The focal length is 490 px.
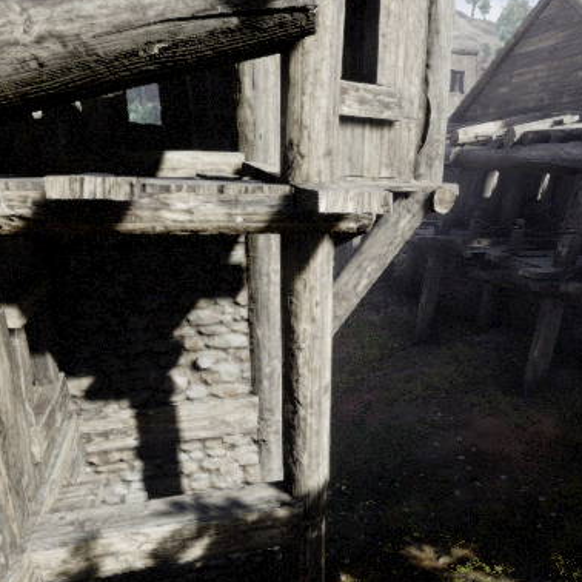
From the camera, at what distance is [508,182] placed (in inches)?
560

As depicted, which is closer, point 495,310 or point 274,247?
point 274,247

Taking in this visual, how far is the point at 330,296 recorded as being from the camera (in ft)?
13.2

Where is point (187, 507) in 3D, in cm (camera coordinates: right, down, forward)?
(-93, 193, 414)

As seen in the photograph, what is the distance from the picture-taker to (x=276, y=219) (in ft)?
11.9

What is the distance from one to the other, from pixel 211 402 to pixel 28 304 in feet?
8.64

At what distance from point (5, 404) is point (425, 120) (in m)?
5.43

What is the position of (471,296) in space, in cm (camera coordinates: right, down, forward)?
(577, 27, 1586)

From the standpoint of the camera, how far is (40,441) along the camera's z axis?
4.13 metres

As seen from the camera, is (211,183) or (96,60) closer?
(96,60)

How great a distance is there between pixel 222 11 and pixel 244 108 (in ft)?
7.81

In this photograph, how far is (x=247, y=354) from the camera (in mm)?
6227

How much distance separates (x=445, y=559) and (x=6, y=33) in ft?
26.2

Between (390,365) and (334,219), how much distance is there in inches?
383

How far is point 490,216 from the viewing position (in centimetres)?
1536

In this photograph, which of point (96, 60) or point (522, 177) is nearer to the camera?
point (96, 60)

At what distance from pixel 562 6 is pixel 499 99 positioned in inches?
107

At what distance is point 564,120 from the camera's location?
1172 cm

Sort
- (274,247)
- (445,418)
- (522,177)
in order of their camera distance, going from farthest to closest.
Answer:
1. (522,177)
2. (445,418)
3. (274,247)

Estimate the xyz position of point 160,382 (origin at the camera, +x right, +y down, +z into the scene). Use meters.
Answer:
(-1.61, 1.16, 5.99)

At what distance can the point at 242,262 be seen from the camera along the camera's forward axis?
5.94m

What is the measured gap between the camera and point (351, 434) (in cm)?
1036

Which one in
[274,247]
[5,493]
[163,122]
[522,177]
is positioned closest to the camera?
[5,493]
